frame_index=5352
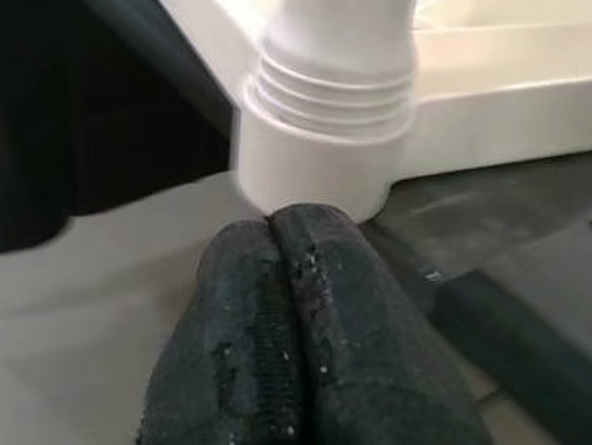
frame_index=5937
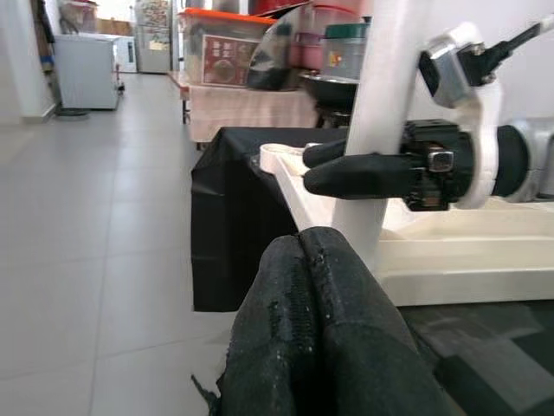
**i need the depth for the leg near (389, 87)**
21.0 cm.

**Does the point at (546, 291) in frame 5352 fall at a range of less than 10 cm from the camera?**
No.

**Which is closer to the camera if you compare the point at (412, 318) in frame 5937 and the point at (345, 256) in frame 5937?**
The point at (345, 256) in frame 5937.

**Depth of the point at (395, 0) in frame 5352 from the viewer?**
20.1 cm.

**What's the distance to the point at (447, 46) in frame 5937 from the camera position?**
20.1 cm.

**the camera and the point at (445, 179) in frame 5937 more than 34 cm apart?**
No.

